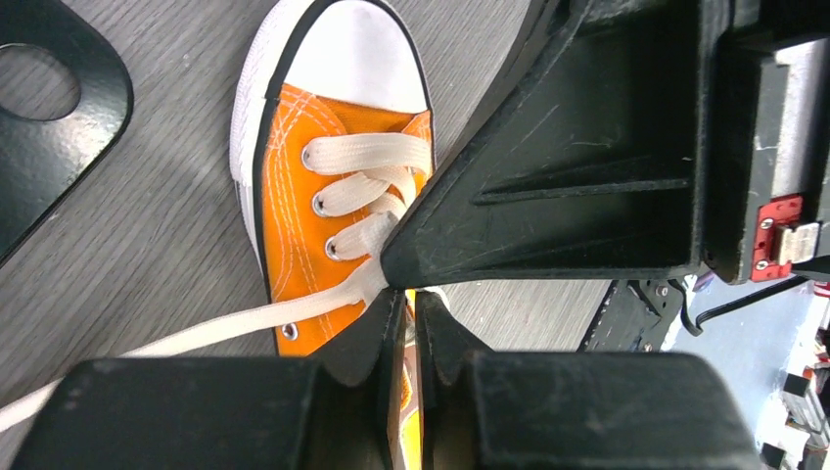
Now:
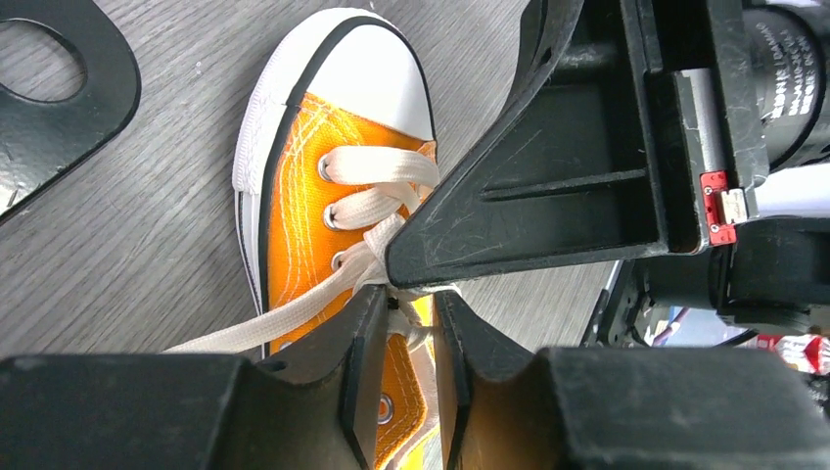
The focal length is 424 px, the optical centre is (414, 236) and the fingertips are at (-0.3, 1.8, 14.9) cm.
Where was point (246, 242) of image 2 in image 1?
[247, 227]
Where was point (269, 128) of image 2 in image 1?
[253, 122]
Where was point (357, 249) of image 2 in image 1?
[348, 233]
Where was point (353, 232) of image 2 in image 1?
[342, 218]
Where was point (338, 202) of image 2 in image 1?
[324, 190]
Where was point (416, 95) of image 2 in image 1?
[403, 65]
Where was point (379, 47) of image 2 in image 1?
[358, 21]
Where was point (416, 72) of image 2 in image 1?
[402, 41]
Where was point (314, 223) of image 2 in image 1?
[303, 212]
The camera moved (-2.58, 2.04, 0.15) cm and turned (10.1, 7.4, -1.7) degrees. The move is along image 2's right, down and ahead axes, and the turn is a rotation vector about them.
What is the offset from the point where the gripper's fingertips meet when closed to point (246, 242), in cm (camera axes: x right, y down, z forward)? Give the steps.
Same point in image 1: (247, 227)
Lens distortion: small
Without the rotation = (247, 227) rotated by (-10.1, -7.4, 1.7) degrees = (177, 298)
Shift in x = 177 − 246 = -69 px
Pixels from centre = 177 − 414 = -237 px
Depth = (focal length × move right − pixels from centre × move ahead) / shift = (424 × (-2.58) − (-237) × 0.15) / (-69) = (-1093.92 − (-35.55)) / (-69) = -1058.37 / (-69) = 15.3 cm
Right of the camera = (x − centre x) × depth / focal length = (246 − 414) × 15.3 / 424 = -6.1 cm
Down from the camera = (y − centre y) × depth / focal length = (242 − 236) × 15.3 / 424 = 0.2 cm
From the fingertips = (right, down, depth) − fingertips = (-6.1, 0.2, 15.3) − (-0.3, 1.8, 14.9) = (-5.8, -1.6, 0.4) cm
Is that point where the fingertips would close? no
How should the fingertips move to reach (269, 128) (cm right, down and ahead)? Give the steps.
Same point in image 1: (253, 122)
Lens distortion: small
Without the rotation = (253, 122) rotated by (-10.1, -7.4, 1.7) degrees = (196, 189)
Shift in x = 196 − 269 = -73 px
Pixels from centre = 196 − 414 = -218 px
Depth = (focal length × move right − pixels from centre × move ahead) / shift = (424 × (-2.58) − (-218) × 0.15) / (-73) = (-1093.92 − (-32.7)) / (-73) = -1061.22 / (-73) = 14.5 cm
Right of the camera = (x − centre x) × depth / focal length = (269 − 414) × 14.5 / 424 = -5.0 cm
Down from the camera = (y − centre y) × depth / focal length = (128 − 236) × 14.5 / 424 = -3.7 cm
From the fingertips = (right, down, depth) − fingertips = (-5.0, -3.7, 14.5) − (-0.3, 1.8, 14.9) = (-4.7, -5.5, -0.4) cm
Is that point where the fingertips would close? no
